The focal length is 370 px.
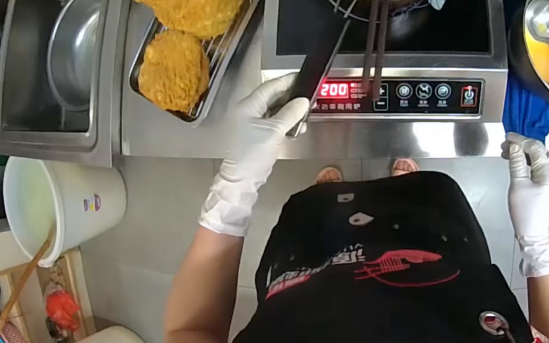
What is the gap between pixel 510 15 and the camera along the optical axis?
0.459 metres

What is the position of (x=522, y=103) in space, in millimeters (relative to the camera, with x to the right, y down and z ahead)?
(400, -103, 489)

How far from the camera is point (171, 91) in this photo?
61.6 centimetres

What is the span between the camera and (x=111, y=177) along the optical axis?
1.693m

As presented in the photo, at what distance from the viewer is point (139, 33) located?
2.416 ft

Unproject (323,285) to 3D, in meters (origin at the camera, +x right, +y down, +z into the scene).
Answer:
(0.038, 0.098, 0.301)

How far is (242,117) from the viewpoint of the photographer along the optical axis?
1.230 feet

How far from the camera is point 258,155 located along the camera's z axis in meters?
0.373

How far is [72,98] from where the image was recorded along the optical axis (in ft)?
3.611

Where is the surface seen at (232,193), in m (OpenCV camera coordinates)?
(-0.043, 0.023, 0.372)

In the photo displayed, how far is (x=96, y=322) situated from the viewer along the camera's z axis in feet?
6.529

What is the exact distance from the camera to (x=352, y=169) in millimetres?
1338
